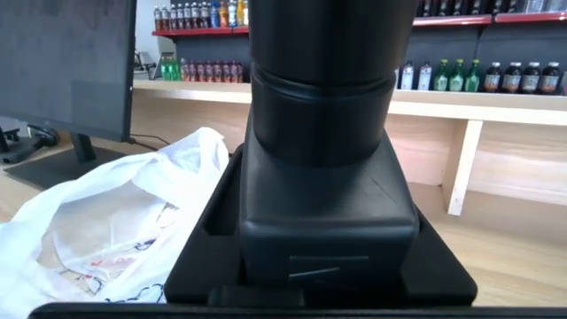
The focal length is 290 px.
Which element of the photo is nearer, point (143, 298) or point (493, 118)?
point (143, 298)

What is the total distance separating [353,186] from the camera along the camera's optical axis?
6.8 cm

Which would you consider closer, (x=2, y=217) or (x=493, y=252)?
(x=493, y=252)

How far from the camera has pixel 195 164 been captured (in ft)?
1.605

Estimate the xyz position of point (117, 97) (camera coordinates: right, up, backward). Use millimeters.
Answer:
(-294, 113, -508)

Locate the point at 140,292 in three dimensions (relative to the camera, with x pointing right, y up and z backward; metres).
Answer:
(-0.142, -0.133, -0.286)

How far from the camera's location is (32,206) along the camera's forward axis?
38.9 cm

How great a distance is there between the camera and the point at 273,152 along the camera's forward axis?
0.242ft

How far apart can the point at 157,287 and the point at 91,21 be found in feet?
1.665

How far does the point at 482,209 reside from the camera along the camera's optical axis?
1.535 ft

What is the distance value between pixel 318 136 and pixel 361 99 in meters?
0.012

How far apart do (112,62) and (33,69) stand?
0.273 m

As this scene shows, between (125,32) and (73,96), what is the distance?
0.206 meters

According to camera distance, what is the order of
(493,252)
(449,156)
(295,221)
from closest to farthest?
(295,221) < (493,252) < (449,156)

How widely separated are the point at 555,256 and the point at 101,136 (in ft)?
2.413

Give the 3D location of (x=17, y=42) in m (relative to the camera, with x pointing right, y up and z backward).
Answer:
(-0.593, 0.266, -0.636)

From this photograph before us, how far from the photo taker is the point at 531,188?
0.485m

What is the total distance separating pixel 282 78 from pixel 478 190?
0.587 m

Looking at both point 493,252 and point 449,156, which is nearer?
point 493,252

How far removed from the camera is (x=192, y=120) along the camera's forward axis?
0.750 m

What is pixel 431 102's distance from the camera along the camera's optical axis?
1.425 feet

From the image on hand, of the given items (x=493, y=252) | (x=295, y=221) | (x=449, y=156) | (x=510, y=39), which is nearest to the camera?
(x=295, y=221)

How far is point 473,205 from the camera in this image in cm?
47.9
